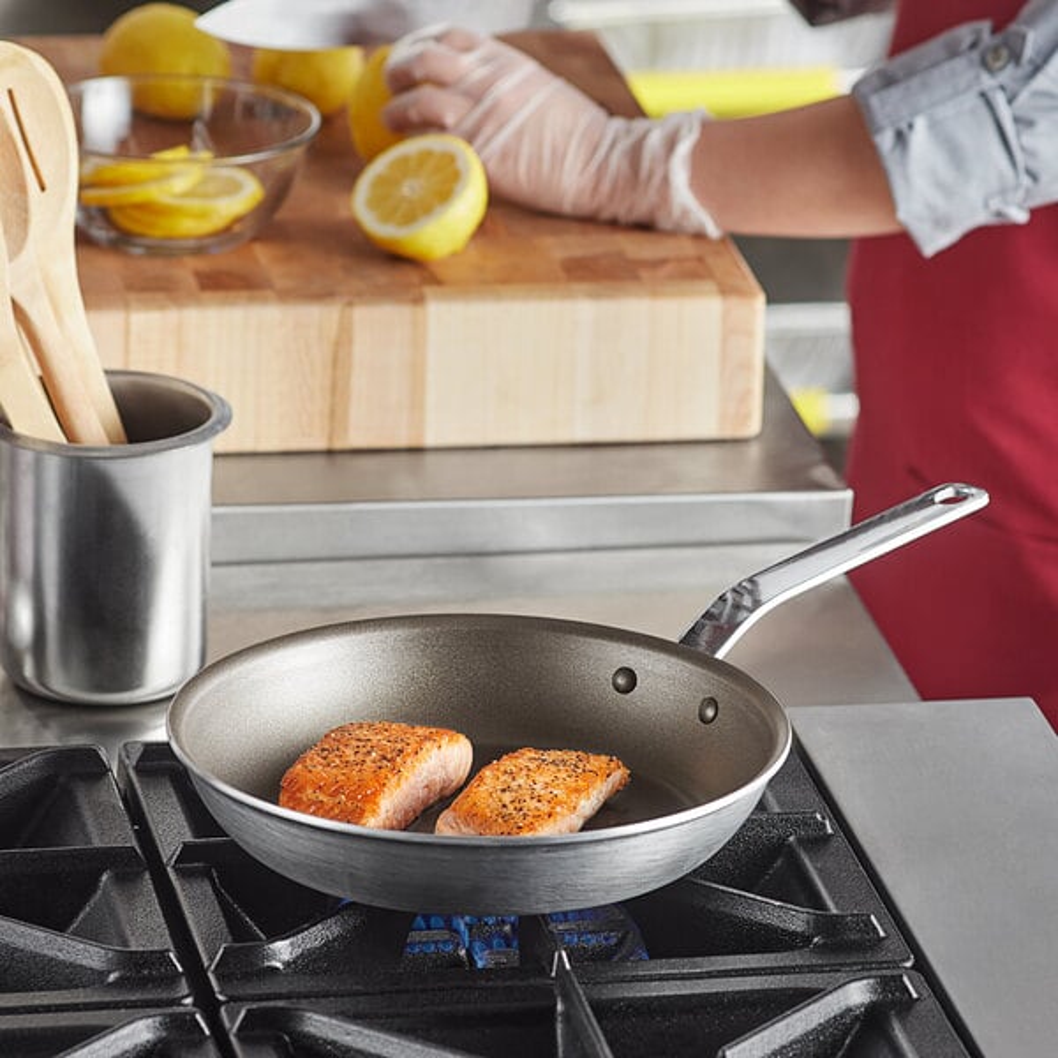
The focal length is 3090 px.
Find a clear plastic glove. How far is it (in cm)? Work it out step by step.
Position in the image: (545, 133)
Opposite edges: (390, 59), (718, 228)
Apparent size = √((718 - 390)² + (228 - 59)²) = 369 px
Actual size ≈ 21.2 cm
Distance from the camera = focal length · actual size / apparent size = 3090 · 21.2 / 369 = 177.5 cm
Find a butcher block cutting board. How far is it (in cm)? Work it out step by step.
Position in the image: (441, 318)
Opposite edges: (87, 291), (759, 339)
Apparent size = √((759 - 87)² + (339 - 291)²) = 674 px
Actual size ≈ 35.1 cm
Distance from the camera = focal length · actual size / apparent size = 3090 · 35.1 / 674 = 160.9 cm
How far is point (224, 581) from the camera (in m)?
1.498
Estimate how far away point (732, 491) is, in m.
1.556
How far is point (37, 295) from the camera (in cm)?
128.0
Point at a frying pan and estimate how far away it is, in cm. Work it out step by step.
Position in the image: (506, 711)
Opposite edges: (203, 796), (986, 499)
Apparent size = √((986 - 203)² + (796 - 499)²) = 837 px
Actual size ≈ 33.2 cm
Distance from the camera = focal length · actual size / apparent size = 3090 · 33.2 / 837 = 122.6 cm
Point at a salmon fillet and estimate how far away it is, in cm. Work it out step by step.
Position in the image: (376, 773)
Opposite edges: (279, 790), (471, 757)
Apparent size = √((471 - 279)² + (790 - 757)²) = 195 px
Actual size ≈ 7.5 cm
Distance from the camera = focal length · actual size / apparent size = 3090 · 7.5 / 195 = 118.8 cm
